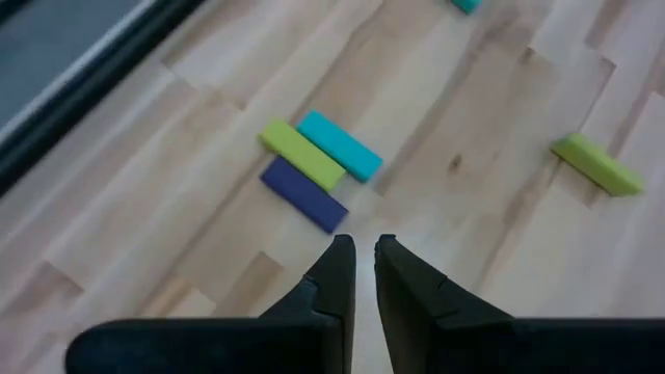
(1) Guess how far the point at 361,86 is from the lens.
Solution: 31.2 cm
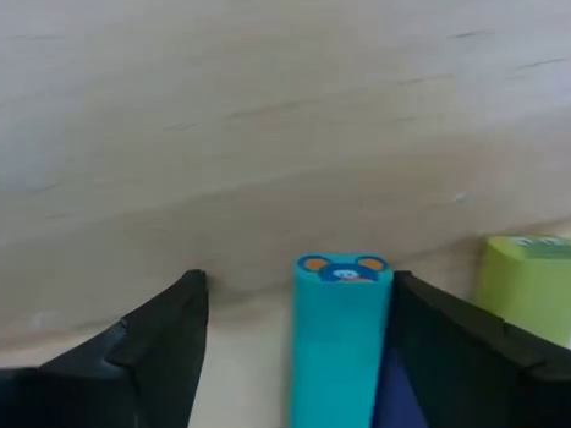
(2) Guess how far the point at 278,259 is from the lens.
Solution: 11.2 cm
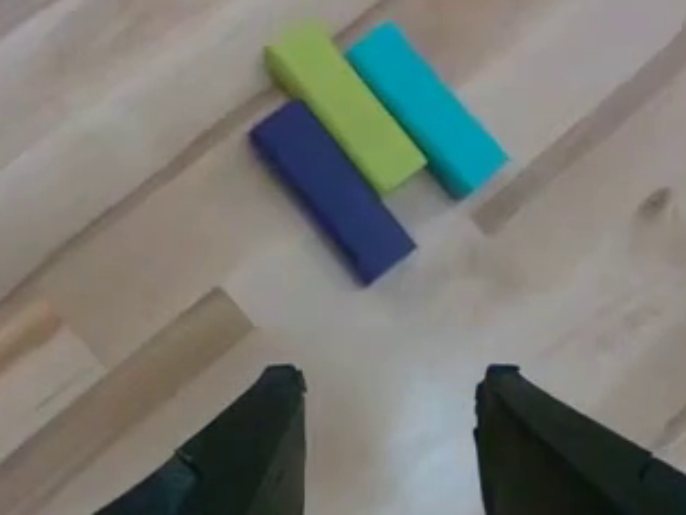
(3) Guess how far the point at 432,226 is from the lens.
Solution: 29.2 cm
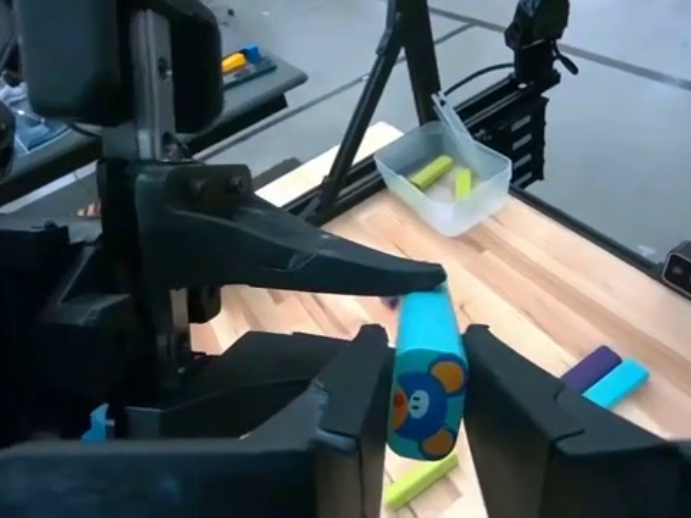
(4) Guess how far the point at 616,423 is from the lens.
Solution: 5.9 cm
